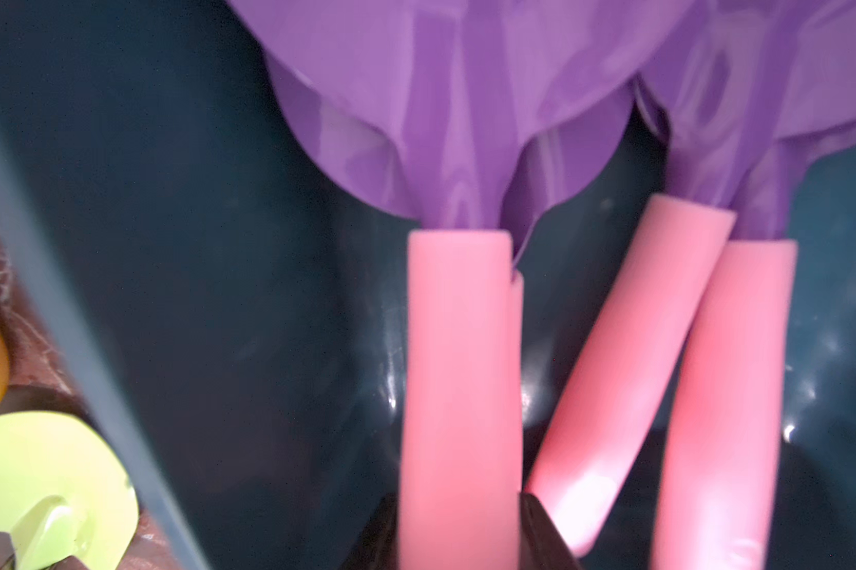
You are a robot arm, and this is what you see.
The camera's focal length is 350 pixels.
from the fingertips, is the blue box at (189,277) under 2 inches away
no

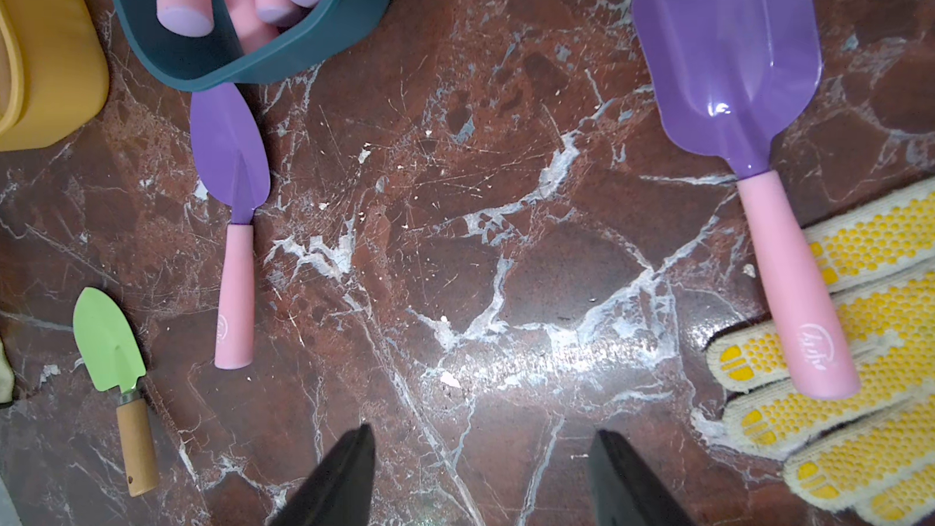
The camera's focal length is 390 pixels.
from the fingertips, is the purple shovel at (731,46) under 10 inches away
yes

